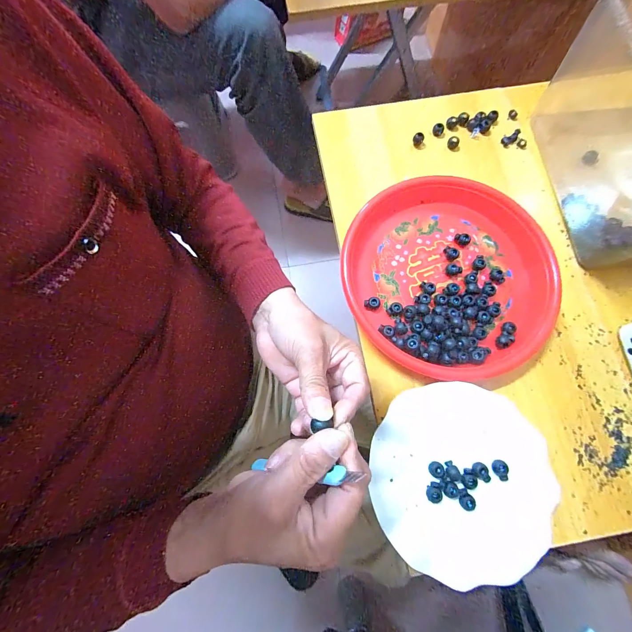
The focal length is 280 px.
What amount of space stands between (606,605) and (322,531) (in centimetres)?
105.0

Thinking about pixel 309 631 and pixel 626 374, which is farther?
pixel 309 631

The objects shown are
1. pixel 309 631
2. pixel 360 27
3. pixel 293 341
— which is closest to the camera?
pixel 293 341

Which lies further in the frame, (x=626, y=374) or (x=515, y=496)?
(x=626, y=374)

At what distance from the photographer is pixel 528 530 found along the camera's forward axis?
0.279m

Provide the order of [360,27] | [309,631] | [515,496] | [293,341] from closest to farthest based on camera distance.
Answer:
[293,341]
[515,496]
[309,631]
[360,27]

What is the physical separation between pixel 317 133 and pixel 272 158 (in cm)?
38.1

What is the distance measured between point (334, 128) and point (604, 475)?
55.2cm

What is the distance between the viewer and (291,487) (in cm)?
17.9

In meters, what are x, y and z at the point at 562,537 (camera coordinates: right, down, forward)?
(0.256, 0.229, 0.295)

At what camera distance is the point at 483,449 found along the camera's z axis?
31.0cm

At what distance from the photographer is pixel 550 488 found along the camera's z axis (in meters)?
0.284

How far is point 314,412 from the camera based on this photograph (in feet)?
0.673

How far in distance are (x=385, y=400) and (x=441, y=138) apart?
0.388 m

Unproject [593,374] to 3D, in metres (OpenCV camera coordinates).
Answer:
(0.327, 0.068, 0.335)

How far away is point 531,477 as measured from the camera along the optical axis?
29.2 centimetres

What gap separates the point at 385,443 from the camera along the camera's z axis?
303 millimetres

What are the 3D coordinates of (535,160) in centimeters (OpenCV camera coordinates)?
(31.7, -22.4, 41.0)

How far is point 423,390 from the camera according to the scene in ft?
1.024

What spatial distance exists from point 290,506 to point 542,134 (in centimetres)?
56.2

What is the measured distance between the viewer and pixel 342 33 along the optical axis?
1.090 metres

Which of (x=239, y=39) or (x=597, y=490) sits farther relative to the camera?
(x=239, y=39)

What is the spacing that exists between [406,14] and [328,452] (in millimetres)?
992
